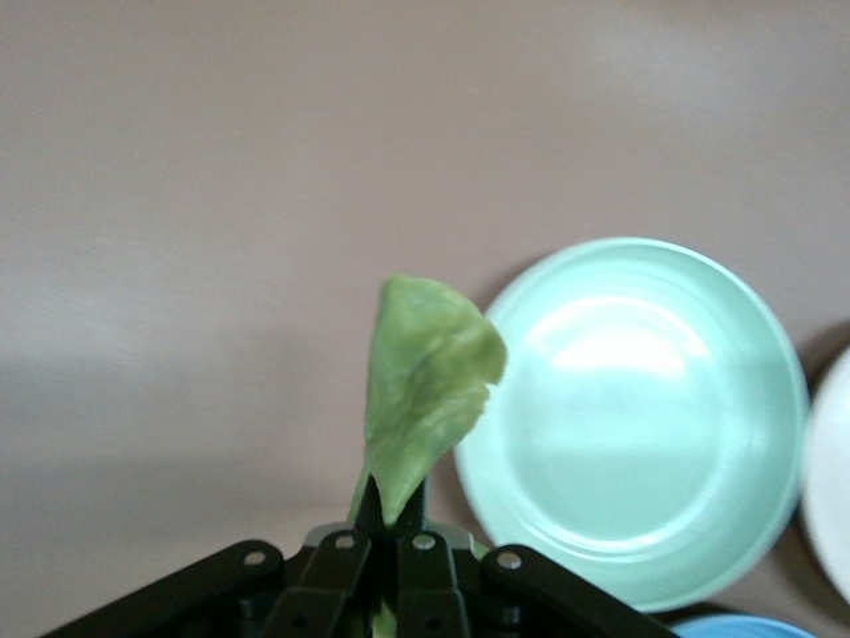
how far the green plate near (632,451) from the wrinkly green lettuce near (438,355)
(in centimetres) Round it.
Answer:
19 cm
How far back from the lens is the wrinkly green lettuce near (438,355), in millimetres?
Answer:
144 mm
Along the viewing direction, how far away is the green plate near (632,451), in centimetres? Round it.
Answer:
29 cm
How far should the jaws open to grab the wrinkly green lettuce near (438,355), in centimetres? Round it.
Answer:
3 cm
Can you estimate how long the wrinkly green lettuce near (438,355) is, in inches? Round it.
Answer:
2 in
